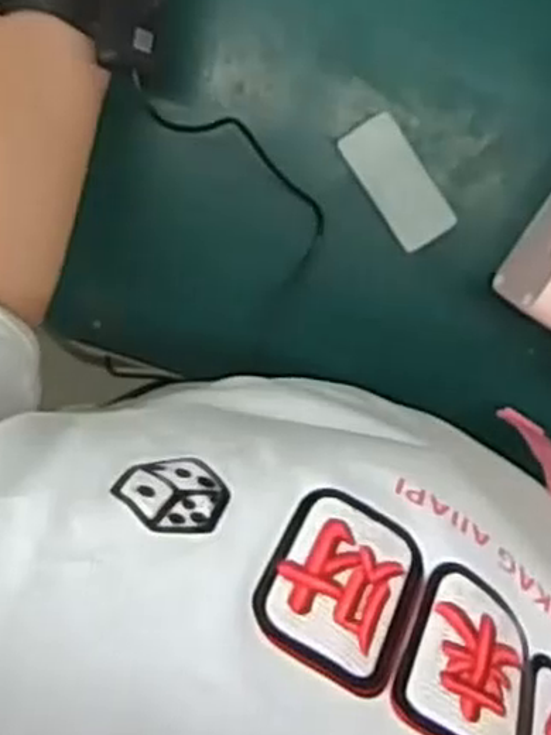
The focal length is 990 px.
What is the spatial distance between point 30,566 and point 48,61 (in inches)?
12.30

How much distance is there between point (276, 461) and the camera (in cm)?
30.6

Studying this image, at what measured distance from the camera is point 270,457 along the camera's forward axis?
308mm

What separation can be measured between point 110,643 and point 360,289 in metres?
0.460

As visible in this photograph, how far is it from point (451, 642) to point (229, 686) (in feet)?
0.224

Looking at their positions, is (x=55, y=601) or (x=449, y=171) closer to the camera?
(x=55, y=601)

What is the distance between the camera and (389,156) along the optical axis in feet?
2.123

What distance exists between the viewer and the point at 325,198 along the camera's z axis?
66.1cm

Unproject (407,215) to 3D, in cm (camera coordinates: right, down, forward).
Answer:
(9.0, -10.3, 65.5)

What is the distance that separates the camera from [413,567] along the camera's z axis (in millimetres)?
291

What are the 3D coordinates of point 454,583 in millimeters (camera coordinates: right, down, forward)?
(52, 61, 291)

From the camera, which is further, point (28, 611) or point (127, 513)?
point (127, 513)

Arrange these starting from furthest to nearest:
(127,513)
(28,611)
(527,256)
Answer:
(527,256) > (127,513) > (28,611)

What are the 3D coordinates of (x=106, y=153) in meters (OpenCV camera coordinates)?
(-0.111, -0.143, 0.654)

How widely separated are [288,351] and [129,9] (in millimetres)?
280

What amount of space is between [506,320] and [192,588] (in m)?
0.456

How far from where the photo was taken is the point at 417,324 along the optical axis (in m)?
0.670

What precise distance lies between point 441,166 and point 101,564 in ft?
1.540

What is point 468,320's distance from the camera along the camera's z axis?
0.668 meters

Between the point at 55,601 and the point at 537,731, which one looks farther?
the point at 537,731

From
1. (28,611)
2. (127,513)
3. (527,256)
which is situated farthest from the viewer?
(527,256)

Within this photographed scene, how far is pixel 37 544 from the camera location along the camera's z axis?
249 millimetres

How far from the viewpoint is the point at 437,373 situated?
671 mm
